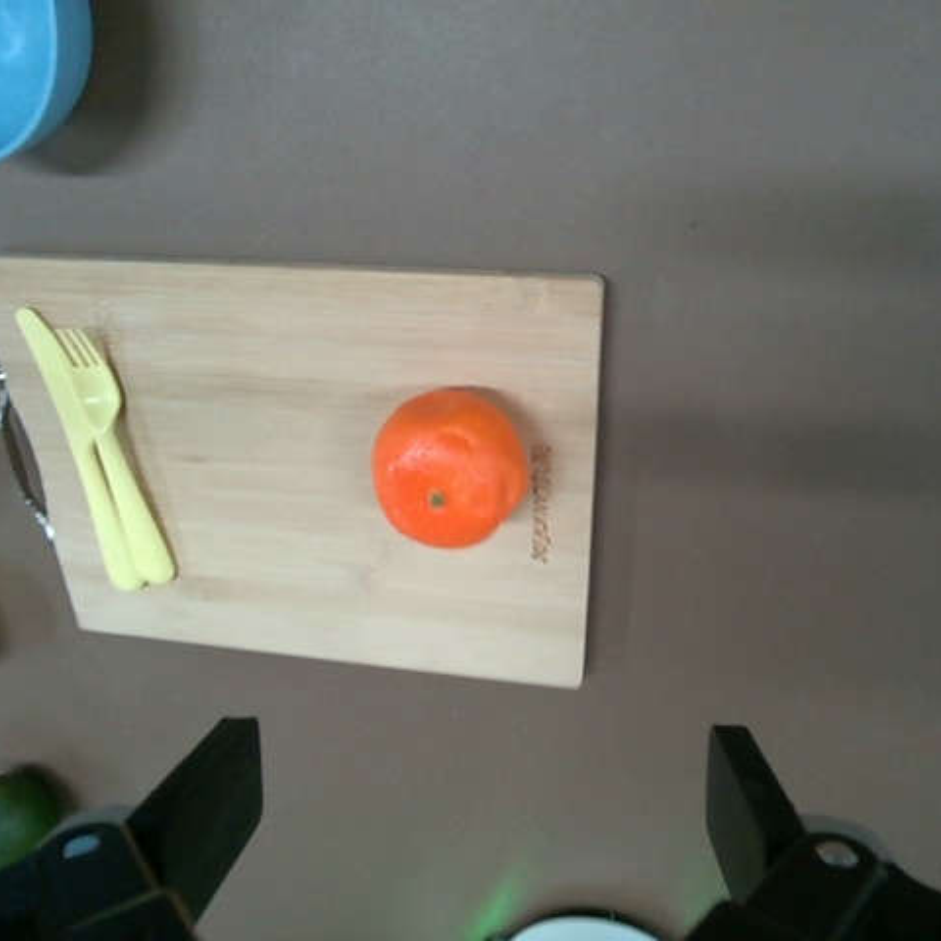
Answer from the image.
open gripper how much for the orange? (Unit: metres)
I'd say 0.073 metres.
I'd like the distance from the camera to the green fruit. (Unit: metres)
The camera is 0.556 metres from the green fruit.
Compute the depth of the board in camera coordinates. (Unit: metres)
Maybe 0.398 metres.
